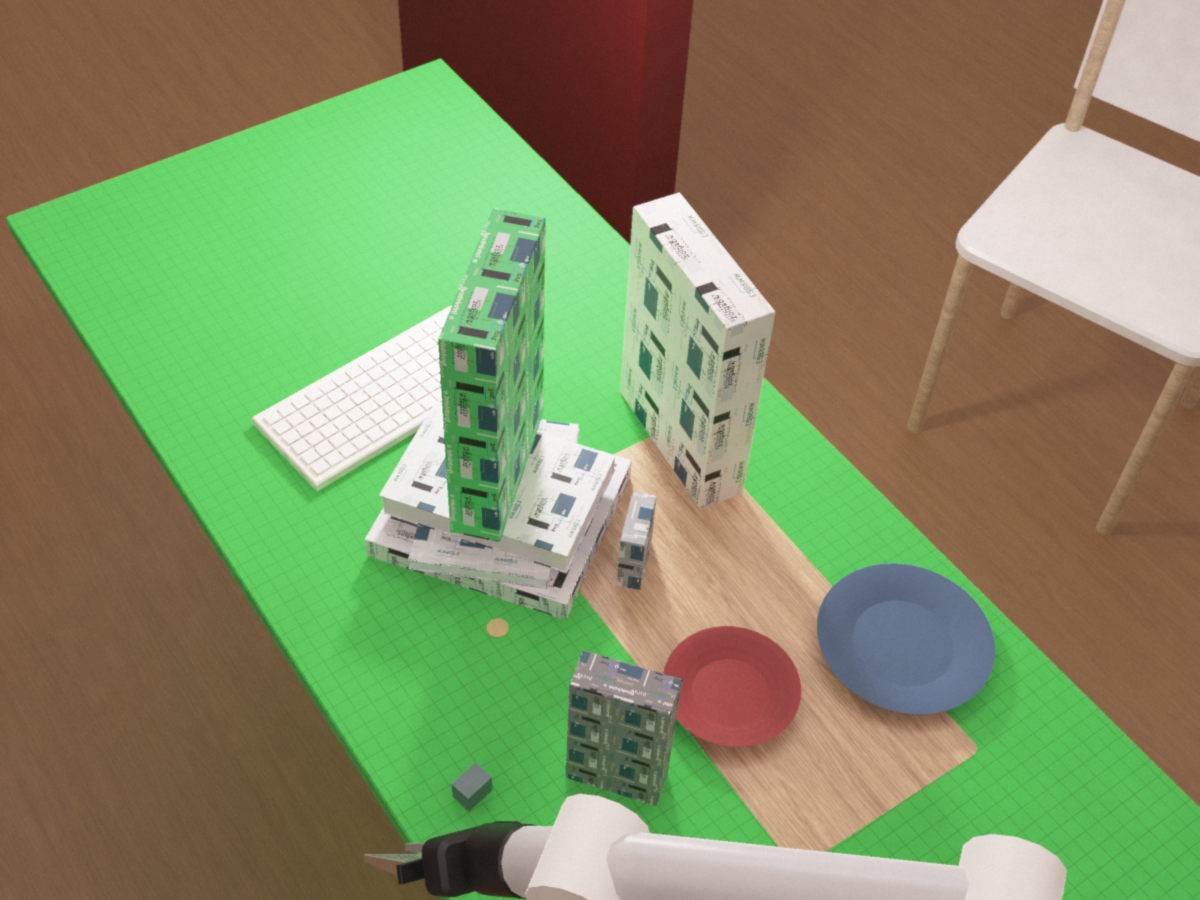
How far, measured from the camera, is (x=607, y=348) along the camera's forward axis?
182.2 cm

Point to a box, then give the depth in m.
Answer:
[620, 727], 1.340 m

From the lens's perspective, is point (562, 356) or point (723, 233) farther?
point (723, 233)

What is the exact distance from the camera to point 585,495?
1574mm

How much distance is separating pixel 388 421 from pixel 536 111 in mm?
1075

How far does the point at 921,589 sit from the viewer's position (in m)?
1.59

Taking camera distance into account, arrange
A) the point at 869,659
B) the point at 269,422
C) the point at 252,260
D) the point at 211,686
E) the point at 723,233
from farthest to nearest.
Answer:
the point at 723,233 → the point at 211,686 → the point at 252,260 → the point at 269,422 → the point at 869,659

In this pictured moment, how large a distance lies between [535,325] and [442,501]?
0.22 meters

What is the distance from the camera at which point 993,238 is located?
240.1cm

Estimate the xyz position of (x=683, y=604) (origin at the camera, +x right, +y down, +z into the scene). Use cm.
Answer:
(8.9, 16.5, 158.2)

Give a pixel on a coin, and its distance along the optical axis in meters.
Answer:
(497, 628), 1.553 meters

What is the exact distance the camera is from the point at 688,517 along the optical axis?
1658 mm

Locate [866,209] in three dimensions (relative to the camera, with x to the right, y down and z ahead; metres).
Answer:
(0.564, -0.509, 3.137)

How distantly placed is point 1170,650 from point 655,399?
1235mm

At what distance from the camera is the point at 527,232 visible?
1.41 metres

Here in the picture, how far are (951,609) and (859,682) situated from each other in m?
0.14

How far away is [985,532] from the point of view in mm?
2595

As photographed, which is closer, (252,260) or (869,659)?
(869,659)

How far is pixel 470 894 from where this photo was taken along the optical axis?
4.487 feet
